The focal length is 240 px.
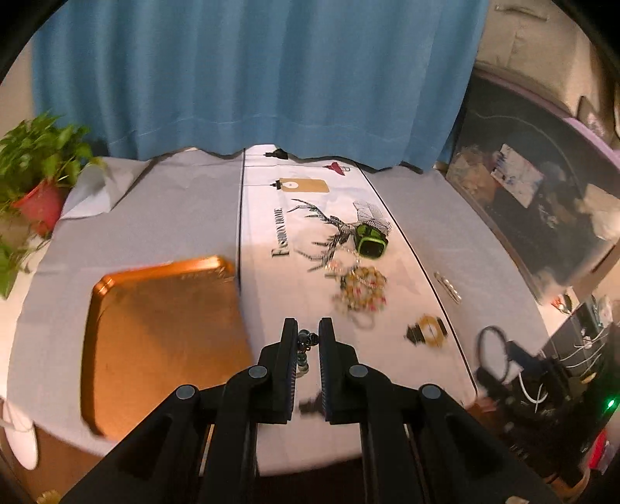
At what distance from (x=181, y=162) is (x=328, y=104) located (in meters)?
0.413

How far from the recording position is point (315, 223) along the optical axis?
0.449m

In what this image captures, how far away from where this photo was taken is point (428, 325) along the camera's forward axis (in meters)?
0.333

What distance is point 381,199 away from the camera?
546 mm

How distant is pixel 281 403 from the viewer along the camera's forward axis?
61 millimetres

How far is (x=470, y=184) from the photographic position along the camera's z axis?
0.618 m

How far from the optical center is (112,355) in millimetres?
226

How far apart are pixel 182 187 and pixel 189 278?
27.2 cm

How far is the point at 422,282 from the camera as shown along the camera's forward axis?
0.390 m

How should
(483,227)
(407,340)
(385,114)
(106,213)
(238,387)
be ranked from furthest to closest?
(483,227) > (385,114) > (106,213) > (407,340) > (238,387)

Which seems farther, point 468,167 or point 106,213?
point 468,167

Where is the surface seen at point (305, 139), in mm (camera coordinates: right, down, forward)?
(-8, -308, 538)

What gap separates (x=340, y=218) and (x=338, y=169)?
0.220m

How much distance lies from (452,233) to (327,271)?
35.6 cm

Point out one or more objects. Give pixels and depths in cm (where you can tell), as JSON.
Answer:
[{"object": "orange tray", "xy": [163, 341], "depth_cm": 26.0}, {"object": "gold ring-shaped bracelet", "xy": [428, 330]}, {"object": "blue curtain", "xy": [252, 78], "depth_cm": 43.4}, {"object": "silver clip", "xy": [448, 286], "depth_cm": 39.2}, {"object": "green watch", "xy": [370, 239], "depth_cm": 38.5}, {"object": "green light", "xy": [610, 403]}]

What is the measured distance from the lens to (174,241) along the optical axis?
1.224 ft

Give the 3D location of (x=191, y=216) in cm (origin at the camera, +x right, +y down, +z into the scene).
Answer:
(-22.6, -9.1, 41.8)

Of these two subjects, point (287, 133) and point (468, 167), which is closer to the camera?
point (287, 133)
